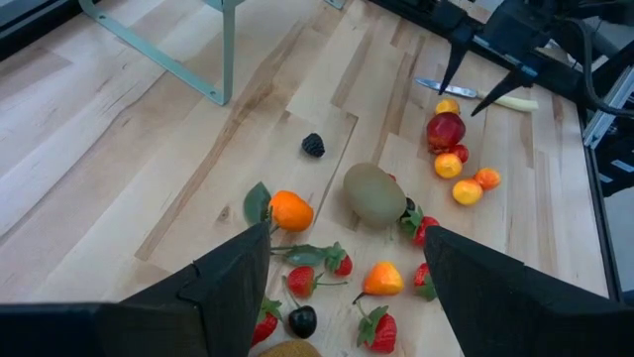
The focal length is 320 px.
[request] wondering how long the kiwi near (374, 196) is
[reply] 7.1 centimetres.
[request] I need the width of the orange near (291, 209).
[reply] 4.1 centimetres.
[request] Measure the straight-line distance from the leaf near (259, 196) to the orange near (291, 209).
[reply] 5.0 centimetres.
